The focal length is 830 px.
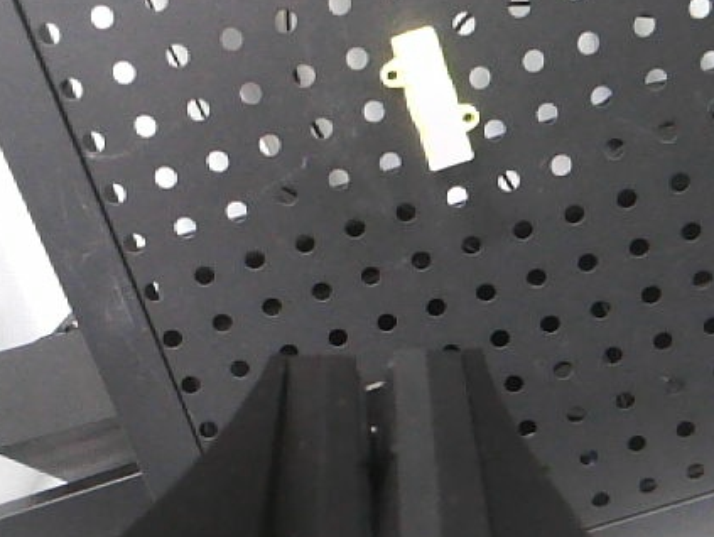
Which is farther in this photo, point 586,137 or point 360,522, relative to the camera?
point 586,137

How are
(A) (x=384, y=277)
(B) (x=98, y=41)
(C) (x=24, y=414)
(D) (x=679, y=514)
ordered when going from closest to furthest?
(B) (x=98, y=41) → (A) (x=384, y=277) → (D) (x=679, y=514) → (C) (x=24, y=414)

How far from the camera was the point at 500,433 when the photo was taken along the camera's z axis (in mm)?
93

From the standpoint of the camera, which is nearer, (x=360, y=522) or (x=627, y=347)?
(x=360, y=522)

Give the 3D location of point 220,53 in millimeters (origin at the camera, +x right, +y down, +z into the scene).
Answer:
(-37, -58, 221)

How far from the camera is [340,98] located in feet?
0.741

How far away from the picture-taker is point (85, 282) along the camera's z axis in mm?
239

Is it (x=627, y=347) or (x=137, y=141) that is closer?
(x=137, y=141)

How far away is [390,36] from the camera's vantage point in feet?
0.725

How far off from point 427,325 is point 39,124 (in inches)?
4.82

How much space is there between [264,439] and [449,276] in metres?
0.157

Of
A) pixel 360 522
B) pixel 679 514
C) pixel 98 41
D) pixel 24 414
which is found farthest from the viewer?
pixel 24 414

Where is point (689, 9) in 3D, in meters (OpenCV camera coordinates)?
(0.090, -0.070, 0.220)

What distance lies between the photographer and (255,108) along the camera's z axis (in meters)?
0.226

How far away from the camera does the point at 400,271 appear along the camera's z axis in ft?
0.794

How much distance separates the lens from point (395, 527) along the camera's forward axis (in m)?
0.081

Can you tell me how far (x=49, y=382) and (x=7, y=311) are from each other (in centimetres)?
74.2

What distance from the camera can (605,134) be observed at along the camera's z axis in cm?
23.0

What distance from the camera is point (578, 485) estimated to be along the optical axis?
0.267 meters

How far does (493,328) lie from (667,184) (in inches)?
2.55

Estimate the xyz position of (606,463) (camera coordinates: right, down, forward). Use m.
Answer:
(0.078, 0.060, 0.264)

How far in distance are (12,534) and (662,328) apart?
0.751ft

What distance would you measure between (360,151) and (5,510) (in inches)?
7.43
